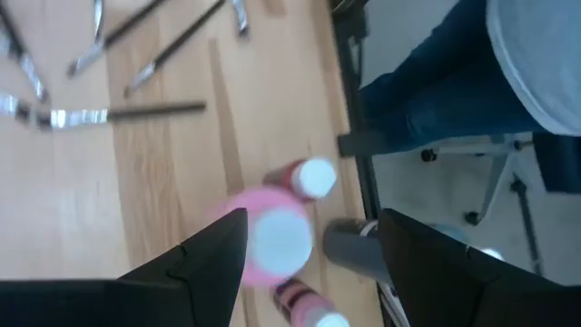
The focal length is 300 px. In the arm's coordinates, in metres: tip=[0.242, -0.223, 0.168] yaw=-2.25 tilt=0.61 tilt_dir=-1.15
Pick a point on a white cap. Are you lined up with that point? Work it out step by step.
White cap: at (280, 238)
Where the gripper would land if lowered vertically: (302, 218)
Gap right in the image ≈ -0.009 m
Gap up in the image ≈ -0.008 m
Image right, in the arm's axes = (cos(yaw), sin(yaw)) = (cos(-2.25), sin(-2.25)) = (-0.628, -0.778)
Image up, in the arm's axes = (-sin(yaw), cos(yaw)) = (0.778, -0.628)
Move = gap right × image right + gap up × image up = -0.009 × (-0.628, -0.778) + (-0.008) × (0.778, -0.628) = (-0.001, 0.012) m
Target = tip + move = (0.242, -0.223) + (-0.001, 0.012) = (0.241, -0.211) m
Length of the move = √((-0.001)² + 0.012²) = 0.012 m
Lined up (within 0.02 m)? 0.012 < 0.02, so yes
